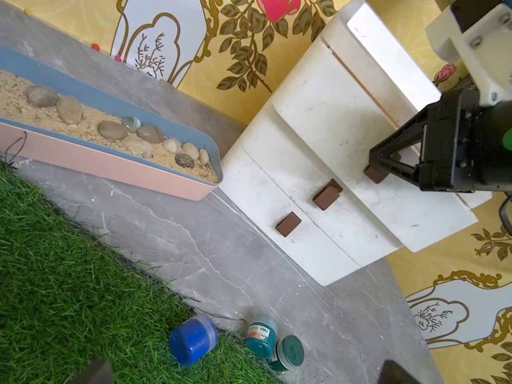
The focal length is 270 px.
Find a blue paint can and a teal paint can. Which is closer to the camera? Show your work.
Blue paint can: pixel (194, 337), depth ≈ 24.1 cm
Teal paint can: pixel (261, 330), depth ≈ 30.2 cm
Depths: 24.1 < 30.2
Answer: blue paint can
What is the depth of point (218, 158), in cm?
38.9
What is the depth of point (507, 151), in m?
0.20
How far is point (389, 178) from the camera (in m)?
0.34
